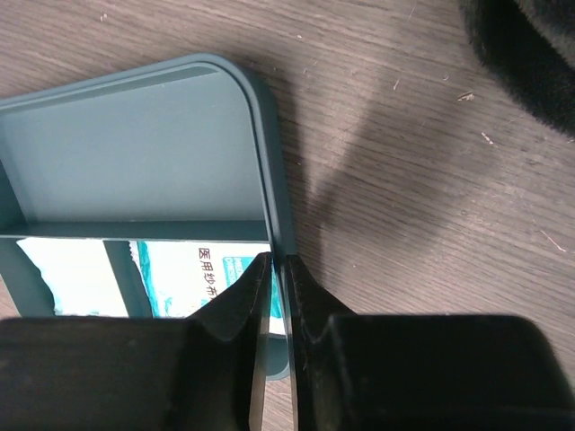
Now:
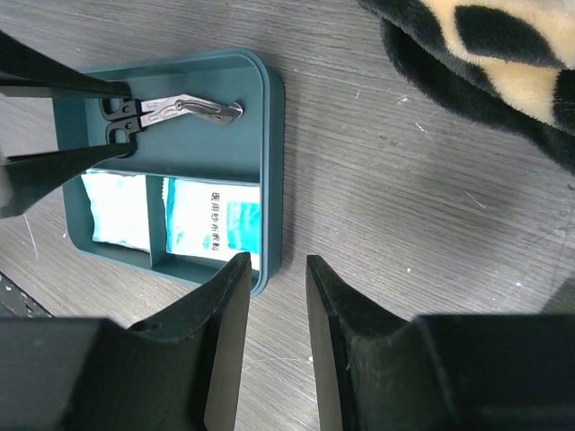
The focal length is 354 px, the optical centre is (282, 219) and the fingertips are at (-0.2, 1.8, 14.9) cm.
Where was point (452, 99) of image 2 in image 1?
[552, 105]
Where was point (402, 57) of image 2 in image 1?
[489, 39]
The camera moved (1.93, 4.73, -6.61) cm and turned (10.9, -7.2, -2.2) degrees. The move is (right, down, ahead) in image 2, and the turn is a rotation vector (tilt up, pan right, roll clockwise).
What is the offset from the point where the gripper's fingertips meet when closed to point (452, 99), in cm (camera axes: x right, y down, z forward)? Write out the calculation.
Same point in image 1: (552, 105)
Lens distortion: small
Without the rotation = (552, 105) rotated by (-10.9, 7.2, 2.2) degrees = (620, 179)
Disparity in x = 620 − 452 = 168 px
Pixels from centre = 620 − 282 = 338 px
Depth = (focal length × move right − pixels from centre × move ahead) / disparity = (354 × 1.93 − 338 × (-6.61)) / 168 = (683.22 − (-2234.18)) / 168 = 2917.4 / 168 = 17.4 cm
Right of the camera ≈ 8.4 cm
Down from the camera ≈ -6.0 cm
From the fingertips = (right, down, depth) − fingertips = (8.4, -6.0, 17.4) − (-0.2, 1.8, 14.9) = (8.6, -7.8, 2.5) cm
Between the fingers? no
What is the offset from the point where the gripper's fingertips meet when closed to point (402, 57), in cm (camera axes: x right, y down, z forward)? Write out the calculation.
Same point in image 1: (489, 39)
Lens distortion: small
Without the rotation = (489, 39) rotated by (-10.9, 7.2, 2.2) degrees = (541, 115)
Disparity in x = 541 − 402 = 139 px
Pixels from centre = 541 − 282 = 259 px
Depth = (focal length × move right − pixels from centre × move ahead) / disparity = (354 × 1.93 − 259 × (-6.61)) / 139 = (683.22 − (-1711.99)) / 139 = 2395.21 / 139 = 17.2 cm
Right of the camera = (x − centre x) × depth / focal length = (402 − 282) × 17.2 / 354 = 5.8 cm
Down from the camera = (y − centre y) × depth / focal length = (57 − 219) × 17.2 / 354 = -7.9 cm
From the fingertips = (right, down, depth) − fingertips = (5.8, -7.9, 17.2) − (-0.2, 1.8, 14.9) = (6.0, -9.7, 2.3) cm
Between the fingers? no
